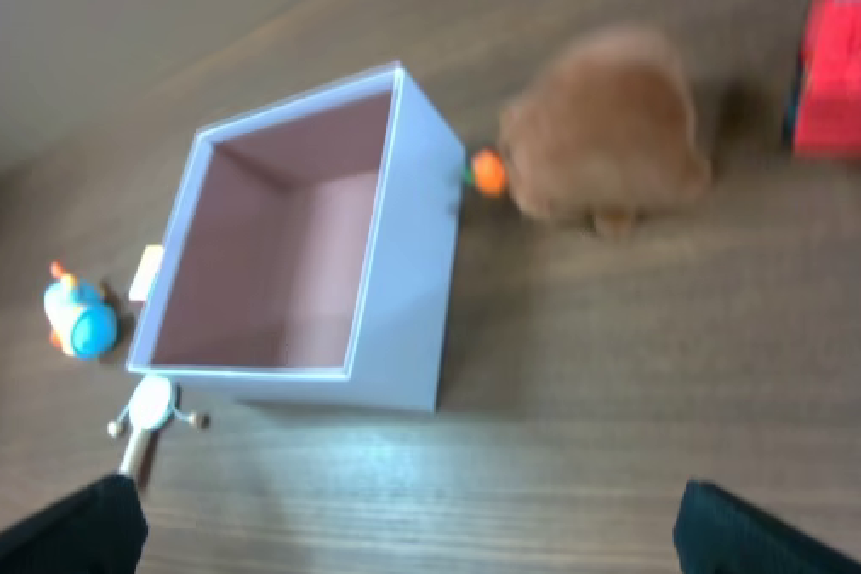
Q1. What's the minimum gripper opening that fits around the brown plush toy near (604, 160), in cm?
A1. About 9.8 cm.

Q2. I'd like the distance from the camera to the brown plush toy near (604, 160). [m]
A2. 0.274 m, roughly.

